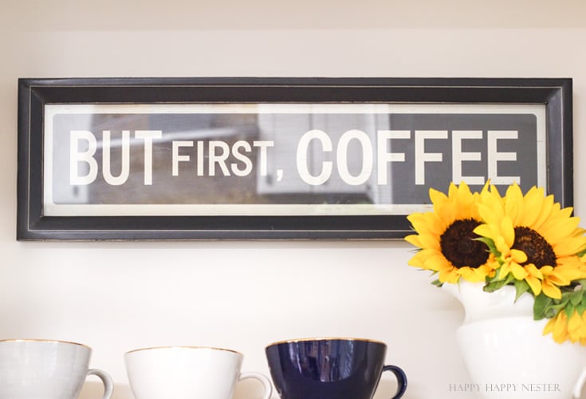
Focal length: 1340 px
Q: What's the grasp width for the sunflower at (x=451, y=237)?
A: approx. 0.3ft
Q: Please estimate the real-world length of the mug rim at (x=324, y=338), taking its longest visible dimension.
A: approx. 0.4ft
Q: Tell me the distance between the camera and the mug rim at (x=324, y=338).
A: approx. 4.0ft
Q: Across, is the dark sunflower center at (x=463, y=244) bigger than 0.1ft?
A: yes
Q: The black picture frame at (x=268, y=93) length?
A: approx. 1.9ft
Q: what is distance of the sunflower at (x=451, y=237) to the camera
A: approx. 4.1ft
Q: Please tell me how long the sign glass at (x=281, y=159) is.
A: approx. 1.8ft
